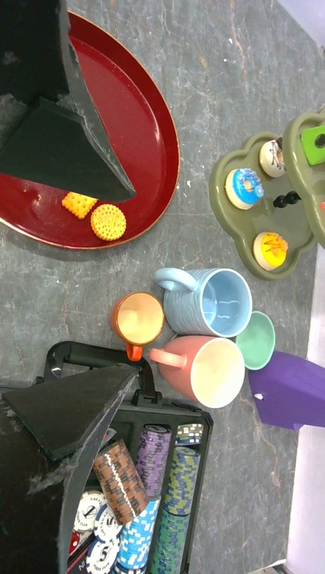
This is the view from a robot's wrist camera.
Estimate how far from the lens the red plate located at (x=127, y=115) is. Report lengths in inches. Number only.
16.6
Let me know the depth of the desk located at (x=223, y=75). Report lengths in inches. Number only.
20.8
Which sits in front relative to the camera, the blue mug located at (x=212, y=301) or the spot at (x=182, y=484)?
spot at (x=182, y=484)
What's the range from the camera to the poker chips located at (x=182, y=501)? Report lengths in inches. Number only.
13.9
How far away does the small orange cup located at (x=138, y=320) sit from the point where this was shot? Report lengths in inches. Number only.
13.9
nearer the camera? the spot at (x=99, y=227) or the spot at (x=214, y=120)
spot at (x=99, y=227)
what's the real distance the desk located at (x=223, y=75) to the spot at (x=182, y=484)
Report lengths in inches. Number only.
25.8
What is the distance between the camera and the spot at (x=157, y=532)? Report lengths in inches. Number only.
13.7
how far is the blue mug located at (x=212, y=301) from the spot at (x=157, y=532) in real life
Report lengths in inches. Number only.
11.9
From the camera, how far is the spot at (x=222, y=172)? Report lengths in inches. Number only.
19.5
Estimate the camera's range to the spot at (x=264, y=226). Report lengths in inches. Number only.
21.3
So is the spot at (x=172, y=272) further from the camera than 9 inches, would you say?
Yep.
